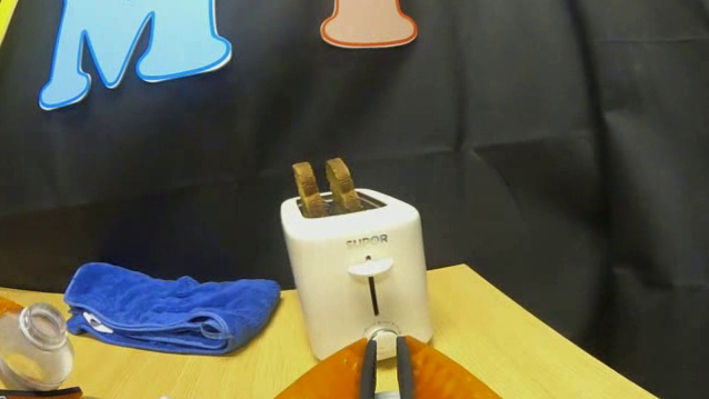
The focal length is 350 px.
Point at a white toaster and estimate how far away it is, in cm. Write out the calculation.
Pixel: (352, 250)
Edge pixels: (296, 283), (426, 266)
Size in pixels = sqrt((426 - 296)**2 + (283 - 266)**2) = 131 px
Real size ~ 11.6 cm
Distance from the camera = focal length * real size / size in pixels = 350 * 11.6 / 131 = 31.0 cm
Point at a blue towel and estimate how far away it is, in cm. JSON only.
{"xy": [189, 317], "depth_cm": 33.4}
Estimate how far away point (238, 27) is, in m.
0.43
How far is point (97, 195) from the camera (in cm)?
40.1
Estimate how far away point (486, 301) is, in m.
0.41
